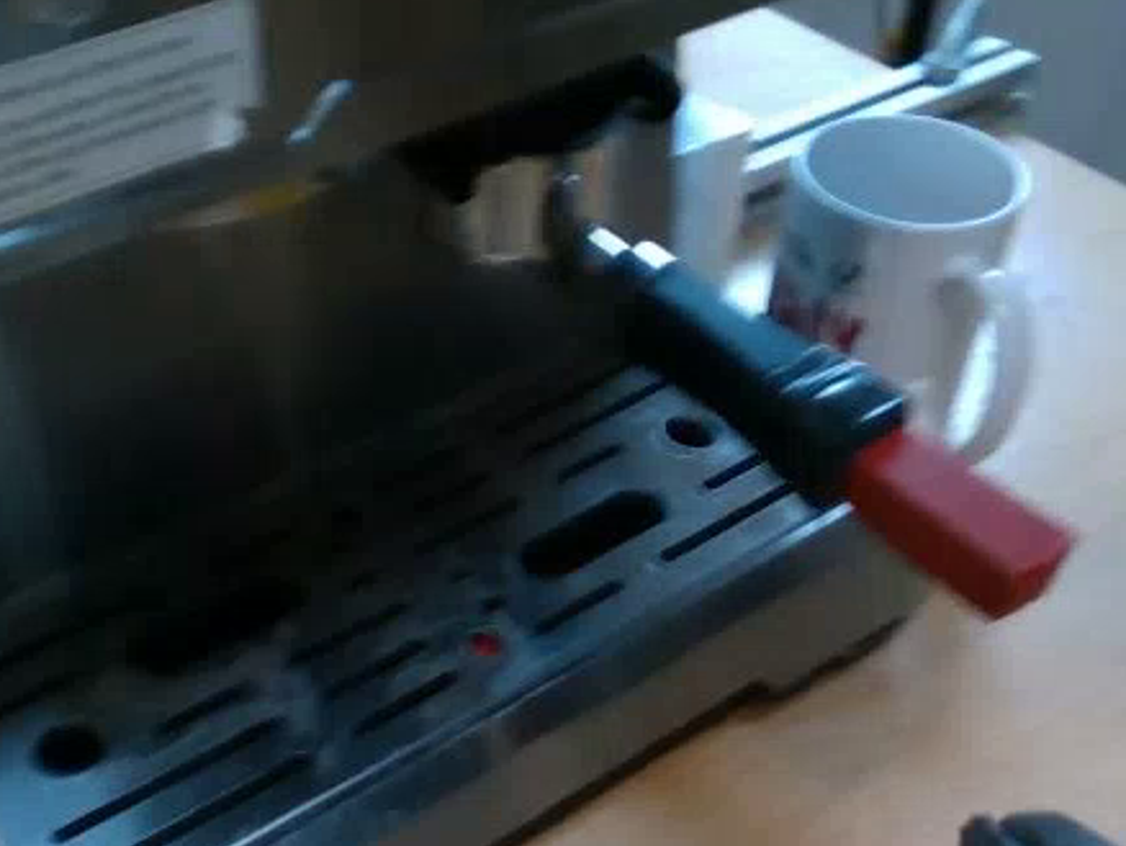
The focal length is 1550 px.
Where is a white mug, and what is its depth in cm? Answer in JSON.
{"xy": [913, 243], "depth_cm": 52.6}
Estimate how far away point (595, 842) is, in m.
0.457
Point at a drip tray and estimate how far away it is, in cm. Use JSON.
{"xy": [425, 693], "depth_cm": 42.4}
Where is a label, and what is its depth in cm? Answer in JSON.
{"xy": [50, 114], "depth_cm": 24.3}
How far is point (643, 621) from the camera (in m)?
0.443
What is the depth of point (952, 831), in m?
0.462
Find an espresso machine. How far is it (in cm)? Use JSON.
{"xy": [91, 281], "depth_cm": 40.3}
